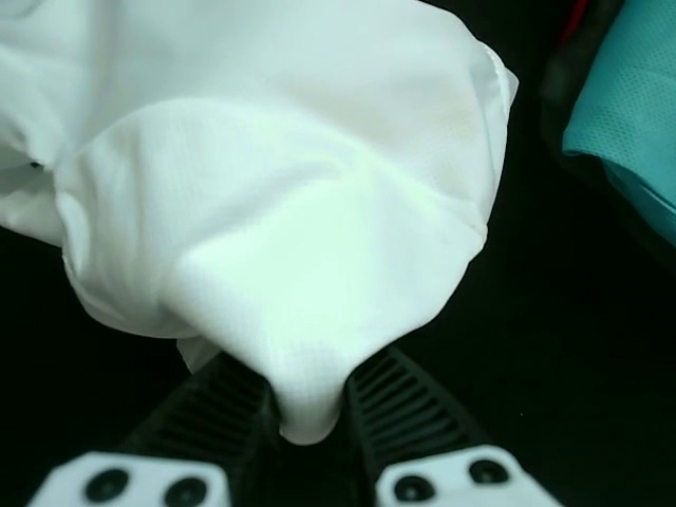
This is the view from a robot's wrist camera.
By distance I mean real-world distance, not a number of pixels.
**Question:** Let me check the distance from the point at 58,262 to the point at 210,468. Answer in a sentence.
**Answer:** I get 15.3 centimeters.

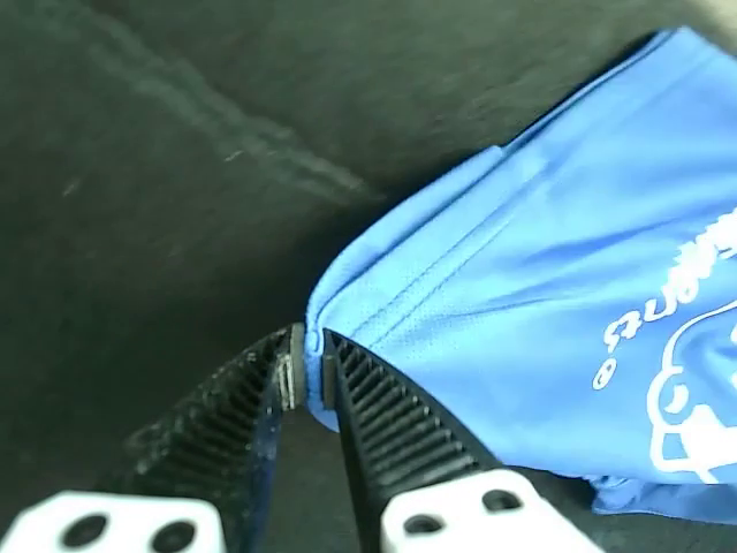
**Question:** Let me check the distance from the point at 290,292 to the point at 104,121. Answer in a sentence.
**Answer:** I get 8.8 centimeters.

